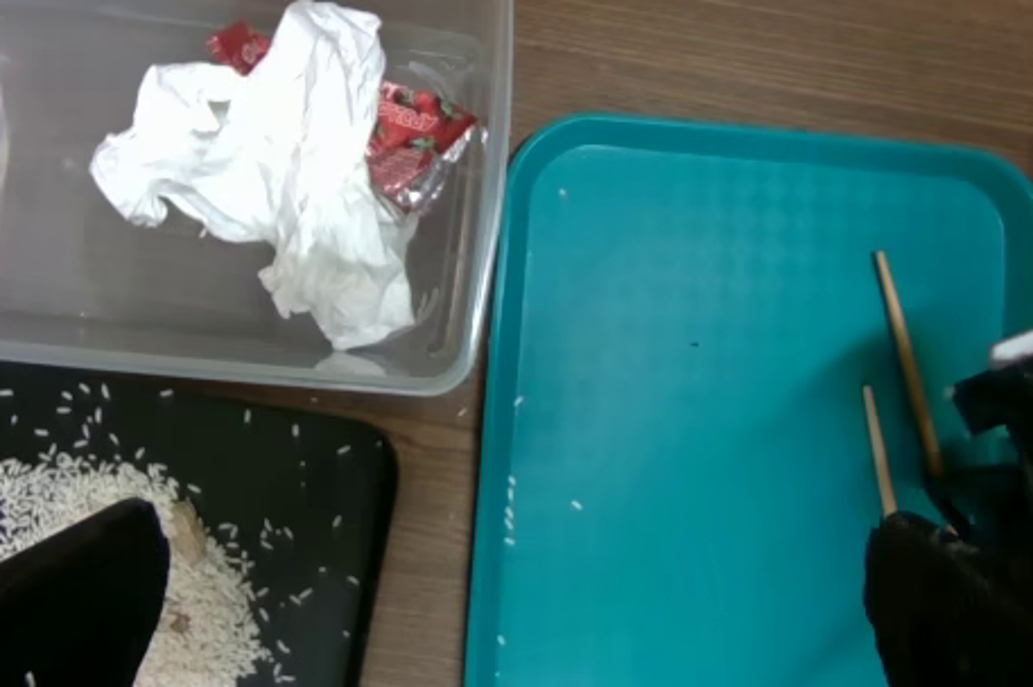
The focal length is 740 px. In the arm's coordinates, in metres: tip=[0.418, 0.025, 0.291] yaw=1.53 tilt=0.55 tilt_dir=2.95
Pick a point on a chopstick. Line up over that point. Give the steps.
Chopstick: pixel (882, 261)
Going straight down, the gripper lands at: (465, 392)
Error right in the image ≈ 0.230 m
Error up in the image ≈ 0.072 m
Image right, in the arm's axes = (cos(yaw), sin(yaw)) = (cos(1.53), sin(1.53)) = (0.041, 0.999)
Image up, in the arm's axes = (-sin(yaw), cos(yaw)) = (-0.999, 0.041)
Move = error right × image right + error up × image up = 0.230 × (0.041, 0.999) + 0.072 × (-0.999, 0.041) = (-0.062, 0.233) m
Goal = tip + move = (0.418, 0.025) + (-0.062, 0.233) = (0.356, 0.258) m
Distance to move = √((-0.062)² + 0.233²) = 0.241 m
Lined up already (within 0.02 m)? 0.241 ≥ 0.02, so no
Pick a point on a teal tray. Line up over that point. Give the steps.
Teal tray: pixel (690, 328)
Going straight down, the gripper lands at: (465, 392)
Error right in the image ≈ 0.121 m
Error up in the image ≈ 0.034 m
Image right, in the arm's axes = (cos(yaw), sin(yaw)) = (cos(1.53), sin(1.53)) = (0.041, 0.999)
Image up, in the arm's axes = (-sin(yaw), cos(yaw)) = (-0.999, 0.041)
Move = error right × image right + error up × image up = 0.121 × (0.041, 0.999) + 0.034 × (-0.999, 0.041) = (-0.029, 0.122) m
Goal = tip + move = (0.418, 0.025) + (-0.029, 0.122) = (0.389, 0.147) m
Distance to move = √((-0.029)² + 0.122²) = 0.125 m
Lined up already (within 0.02 m)? 0.125 ≥ 0.02, so no
